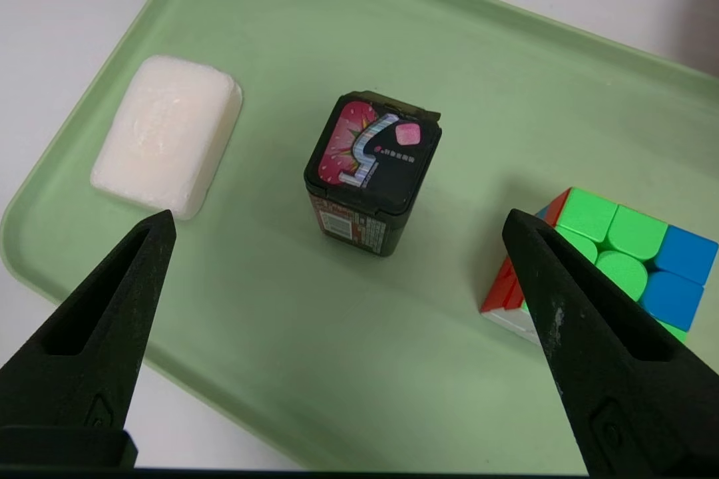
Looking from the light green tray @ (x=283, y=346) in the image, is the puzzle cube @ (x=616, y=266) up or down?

up

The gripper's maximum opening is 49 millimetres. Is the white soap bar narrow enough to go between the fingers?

no

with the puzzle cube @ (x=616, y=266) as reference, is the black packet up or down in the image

up

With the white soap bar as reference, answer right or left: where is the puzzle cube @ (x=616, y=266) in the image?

right

